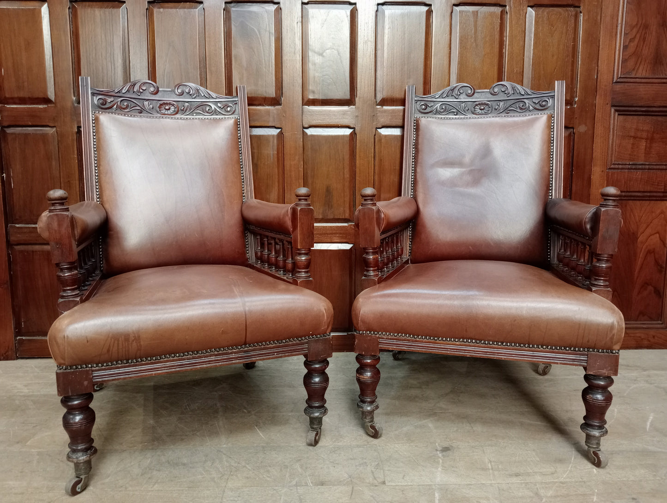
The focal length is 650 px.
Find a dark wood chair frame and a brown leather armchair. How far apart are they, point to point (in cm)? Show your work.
Dark wood chair frame: at (90, 267), depth ≈ 165.4 cm
Brown leather armchair: at (175, 254), depth ≈ 181.0 cm
Offset in the image plane ≈ 18.0 cm
Depth offset = 181.0 - 165.4 = 15.6 cm
Straight-line distance = sqrt(offset in the image plane^2 + depth offset^2) = sqrt(18.0^2 + 15.6^2) = 23.8 cm
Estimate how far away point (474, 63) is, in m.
2.157
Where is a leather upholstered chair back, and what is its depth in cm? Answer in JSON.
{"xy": [166, 174], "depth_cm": 183.4}
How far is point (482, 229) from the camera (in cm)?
190.6
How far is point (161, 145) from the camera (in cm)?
184.8
